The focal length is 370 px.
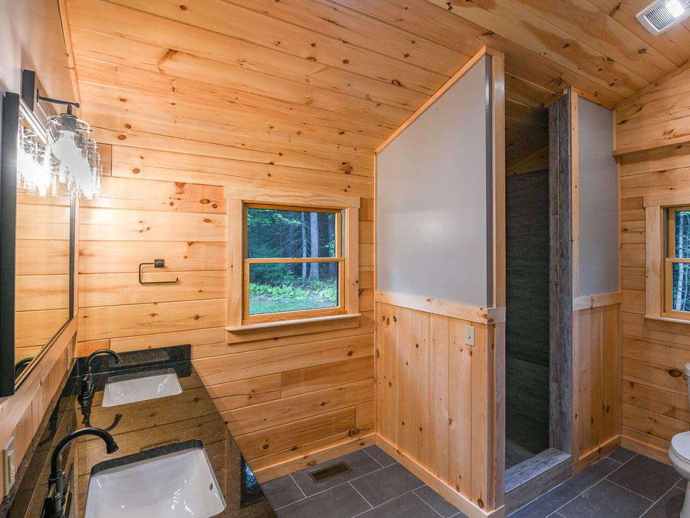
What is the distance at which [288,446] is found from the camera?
265cm

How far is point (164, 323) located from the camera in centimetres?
225

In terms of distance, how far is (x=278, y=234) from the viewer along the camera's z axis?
2672 mm

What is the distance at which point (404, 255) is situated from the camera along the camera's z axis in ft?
8.69

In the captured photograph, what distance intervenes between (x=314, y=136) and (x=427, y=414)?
80.7 inches

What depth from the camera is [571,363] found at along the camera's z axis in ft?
8.10

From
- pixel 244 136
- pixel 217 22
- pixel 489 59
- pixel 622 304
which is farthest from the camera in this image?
pixel 622 304

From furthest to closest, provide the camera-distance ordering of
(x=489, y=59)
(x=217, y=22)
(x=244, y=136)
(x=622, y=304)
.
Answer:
(x=622, y=304) > (x=244, y=136) > (x=489, y=59) > (x=217, y=22)

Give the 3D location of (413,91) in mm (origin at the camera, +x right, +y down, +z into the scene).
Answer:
(441, -1076, 2348)

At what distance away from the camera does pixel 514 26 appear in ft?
6.21

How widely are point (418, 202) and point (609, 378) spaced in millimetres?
2006

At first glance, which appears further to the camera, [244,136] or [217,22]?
[244,136]

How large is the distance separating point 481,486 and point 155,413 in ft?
5.74

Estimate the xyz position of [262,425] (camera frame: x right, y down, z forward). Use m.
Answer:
(-0.57, 1.14, 2.55)

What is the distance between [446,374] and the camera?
2302 millimetres

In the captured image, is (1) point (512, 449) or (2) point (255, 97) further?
(1) point (512, 449)

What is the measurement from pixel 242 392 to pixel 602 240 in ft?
9.18

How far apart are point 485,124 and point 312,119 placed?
110cm

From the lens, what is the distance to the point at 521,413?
322 centimetres

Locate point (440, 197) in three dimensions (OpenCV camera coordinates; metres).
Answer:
(0.61, -0.39, 2.32)

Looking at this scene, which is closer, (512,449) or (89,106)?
(89,106)

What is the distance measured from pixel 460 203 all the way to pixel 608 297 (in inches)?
59.5

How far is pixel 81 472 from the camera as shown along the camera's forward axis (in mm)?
1139
